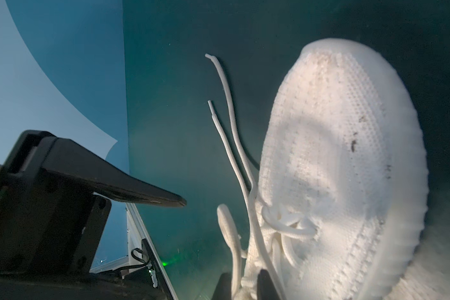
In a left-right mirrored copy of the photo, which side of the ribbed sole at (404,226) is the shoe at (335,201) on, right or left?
Right.

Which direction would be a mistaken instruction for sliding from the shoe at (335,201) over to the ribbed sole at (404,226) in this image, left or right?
Left.

